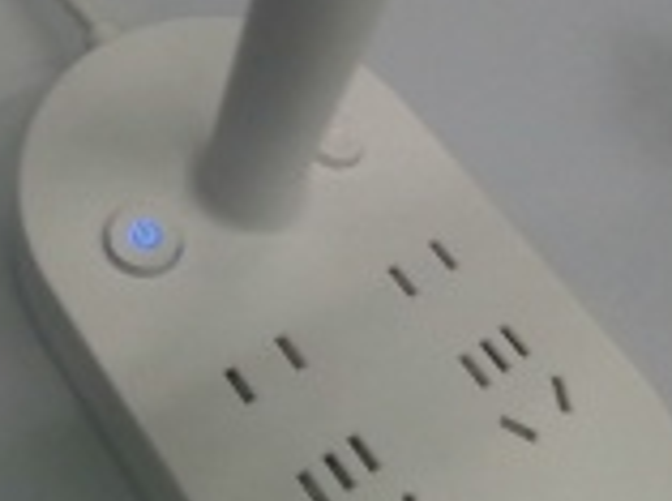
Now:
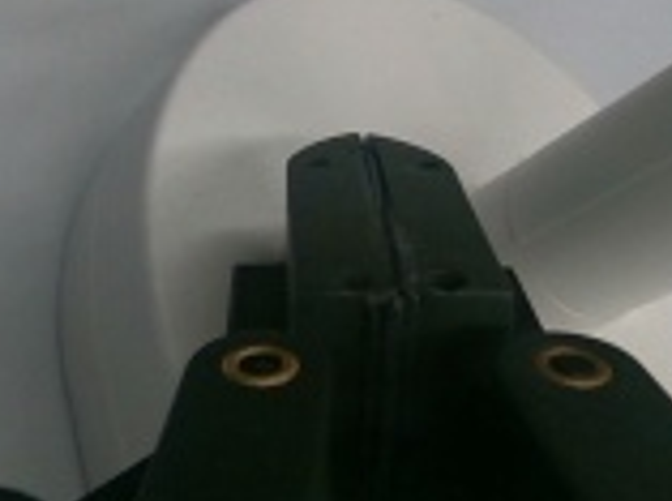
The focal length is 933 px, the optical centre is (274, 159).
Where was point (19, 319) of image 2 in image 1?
[3, 313]
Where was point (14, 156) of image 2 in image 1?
out of view
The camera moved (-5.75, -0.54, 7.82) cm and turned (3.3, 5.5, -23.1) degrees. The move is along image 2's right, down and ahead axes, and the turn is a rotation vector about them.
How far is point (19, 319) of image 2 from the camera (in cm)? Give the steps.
Match in image 1: (3, 313)
Lens distortion: small
Corrected for the turn = (3, 313) rotated by (-3.3, -5.5, 23.1) degrees = (-150, 231)
Shift in x = -150 − 19 = -169 px
Pixels from centre = -150 − 274 = -424 px
Depth = (focal length × move right − pixels from centre × move ahead) ÷ shift = (933 × (-5.75) − (-424) × 7.82) ÷ (-169) = (-5364.75 − (-3315.68)) ÷ (-169) = -2049.07 ÷ (-169) = 12.1 cm
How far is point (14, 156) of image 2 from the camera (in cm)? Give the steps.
Match in image 1: out of view, so can't triangulate
Estimated depth ≈ 13.2 cm
